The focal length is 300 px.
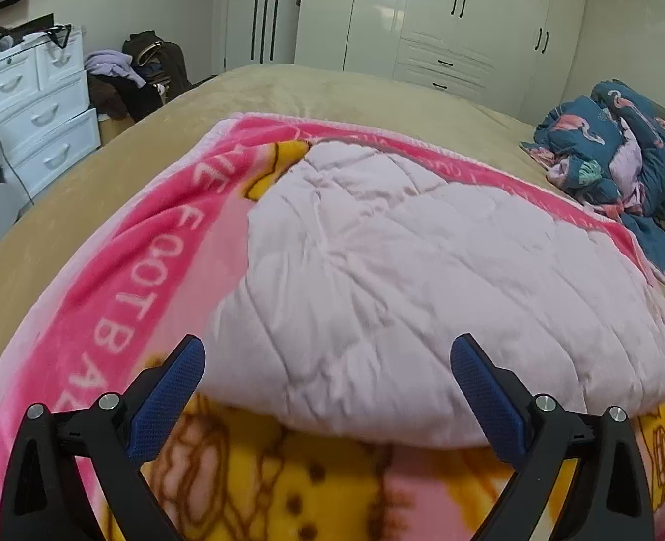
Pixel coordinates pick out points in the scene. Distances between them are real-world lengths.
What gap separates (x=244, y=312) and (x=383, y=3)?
2.50 m

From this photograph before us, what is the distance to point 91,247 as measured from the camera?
26.5cm

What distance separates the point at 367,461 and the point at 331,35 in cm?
253.6

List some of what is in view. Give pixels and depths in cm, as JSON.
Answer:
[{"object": "wide bed", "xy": [81, 198], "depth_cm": 34.3}]

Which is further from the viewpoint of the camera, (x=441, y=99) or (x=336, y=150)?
(x=441, y=99)

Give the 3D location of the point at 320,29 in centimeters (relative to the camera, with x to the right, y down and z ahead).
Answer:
(-8.1, -184.2, 178.4)

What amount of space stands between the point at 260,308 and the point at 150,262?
0.644ft

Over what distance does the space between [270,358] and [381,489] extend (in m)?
0.13

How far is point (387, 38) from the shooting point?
5.900ft

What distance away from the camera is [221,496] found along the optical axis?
6.02 inches

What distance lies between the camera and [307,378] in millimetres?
149

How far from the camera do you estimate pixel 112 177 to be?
0.39m

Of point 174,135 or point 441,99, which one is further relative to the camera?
point 441,99

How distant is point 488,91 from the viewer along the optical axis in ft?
6.51

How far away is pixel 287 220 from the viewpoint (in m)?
0.22

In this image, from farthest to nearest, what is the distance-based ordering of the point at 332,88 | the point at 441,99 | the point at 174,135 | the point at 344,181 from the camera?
the point at 441,99
the point at 332,88
the point at 174,135
the point at 344,181

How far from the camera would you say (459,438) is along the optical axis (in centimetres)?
15.9

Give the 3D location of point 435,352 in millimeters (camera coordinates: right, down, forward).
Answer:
(58, 46, 159)
